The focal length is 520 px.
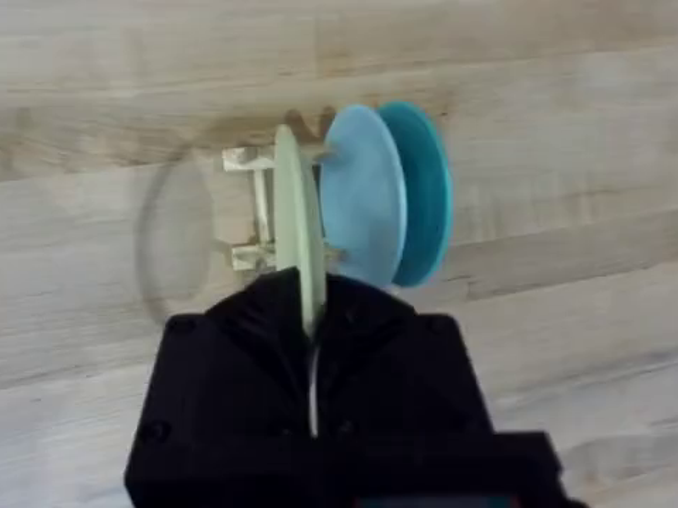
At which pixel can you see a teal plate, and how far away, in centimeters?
[427,175], 28.5 centimeters

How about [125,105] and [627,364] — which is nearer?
[125,105]

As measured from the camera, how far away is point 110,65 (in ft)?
1.096

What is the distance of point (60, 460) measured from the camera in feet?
1.138

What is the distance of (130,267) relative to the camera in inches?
13.70

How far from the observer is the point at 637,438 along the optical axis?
0.467 meters

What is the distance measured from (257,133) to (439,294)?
185 mm

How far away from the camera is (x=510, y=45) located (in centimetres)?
40.6

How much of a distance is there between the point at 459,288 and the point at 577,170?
5.42 inches

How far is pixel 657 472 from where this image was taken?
47.6 centimetres

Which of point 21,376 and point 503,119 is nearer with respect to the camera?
point 21,376

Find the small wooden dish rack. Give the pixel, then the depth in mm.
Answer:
[249,160], 347 mm

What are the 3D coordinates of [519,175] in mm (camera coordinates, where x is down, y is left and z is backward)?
(-62, -142, -417)

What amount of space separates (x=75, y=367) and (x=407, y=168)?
25.7 cm

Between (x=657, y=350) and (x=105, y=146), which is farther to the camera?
(x=657, y=350)

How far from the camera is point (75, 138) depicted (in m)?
0.332

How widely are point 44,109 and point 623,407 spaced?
1.672 ft

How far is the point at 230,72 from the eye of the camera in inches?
13.94

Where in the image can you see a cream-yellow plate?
(297,212)

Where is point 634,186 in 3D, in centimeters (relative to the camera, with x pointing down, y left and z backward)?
(-5.6, -24.5, -44.5)

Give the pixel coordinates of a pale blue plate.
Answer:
[360, 191]
